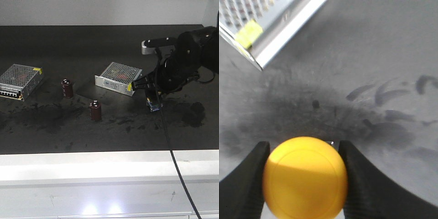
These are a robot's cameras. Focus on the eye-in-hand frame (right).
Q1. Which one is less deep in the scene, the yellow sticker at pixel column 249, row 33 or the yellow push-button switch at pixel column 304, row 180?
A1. The yellow push-button switch is the nearer one.

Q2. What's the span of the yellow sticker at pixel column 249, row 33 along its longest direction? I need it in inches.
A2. I make the yellow sticker at pixel column 249, row 33 about 0.7 inches.

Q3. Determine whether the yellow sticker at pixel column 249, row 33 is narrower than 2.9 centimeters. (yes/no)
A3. Yes.

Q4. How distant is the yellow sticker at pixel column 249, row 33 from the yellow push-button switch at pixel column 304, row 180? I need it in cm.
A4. I'd say 10.4 centimeters.

